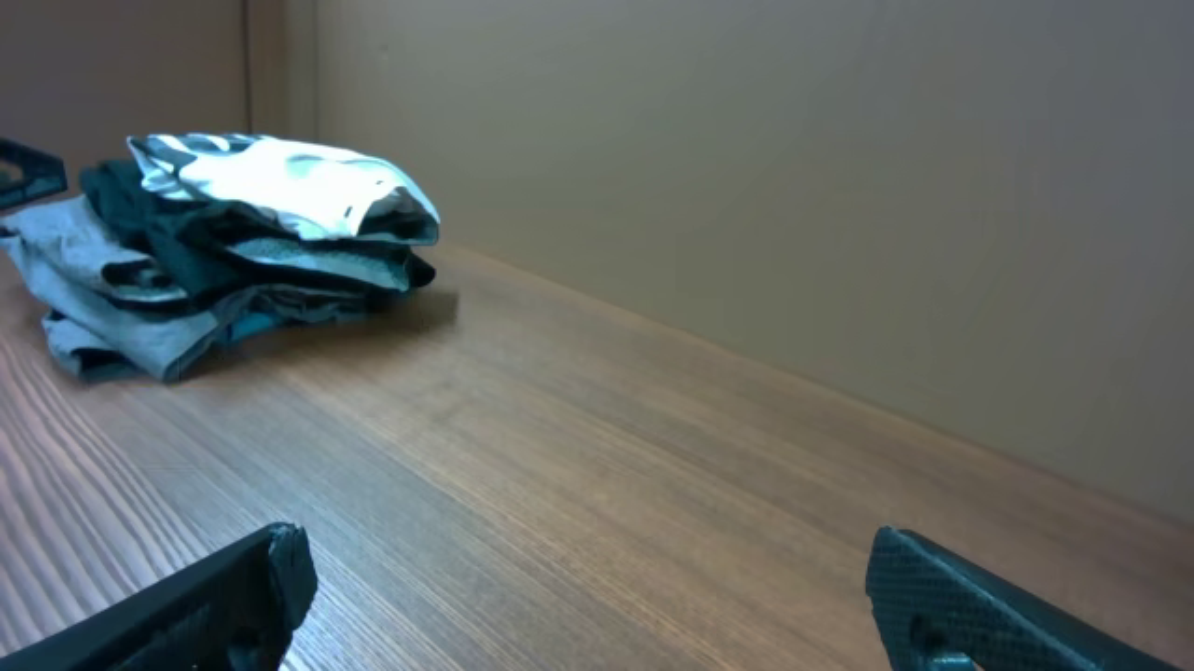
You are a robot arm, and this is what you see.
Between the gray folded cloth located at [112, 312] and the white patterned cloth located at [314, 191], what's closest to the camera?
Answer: The gray folded cloth
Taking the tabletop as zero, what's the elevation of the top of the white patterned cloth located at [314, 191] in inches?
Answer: 5.9 inches
